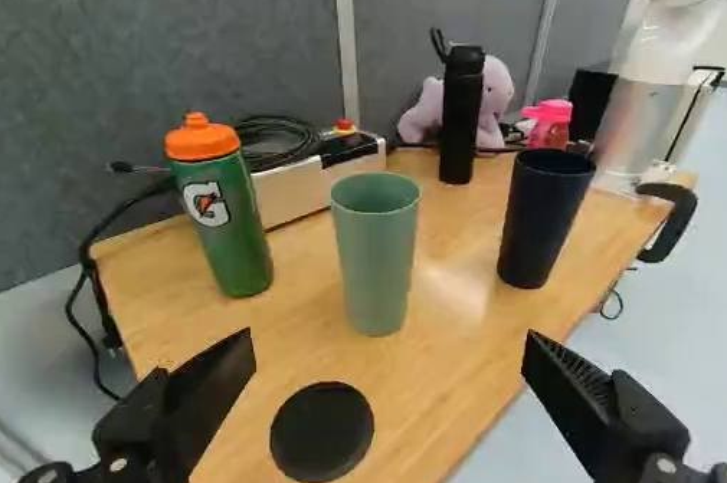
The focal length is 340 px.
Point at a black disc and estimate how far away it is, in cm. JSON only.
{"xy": [320, 433], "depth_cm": 30.3}
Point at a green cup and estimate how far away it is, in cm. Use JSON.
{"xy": [376, 252], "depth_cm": 31.8}
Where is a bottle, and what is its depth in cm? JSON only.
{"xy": [222, 224], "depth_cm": 37.6}
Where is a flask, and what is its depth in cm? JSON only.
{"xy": [461, 118], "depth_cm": 64.8}
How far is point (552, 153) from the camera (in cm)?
42.5
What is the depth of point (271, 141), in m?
0.612
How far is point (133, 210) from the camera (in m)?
0.587
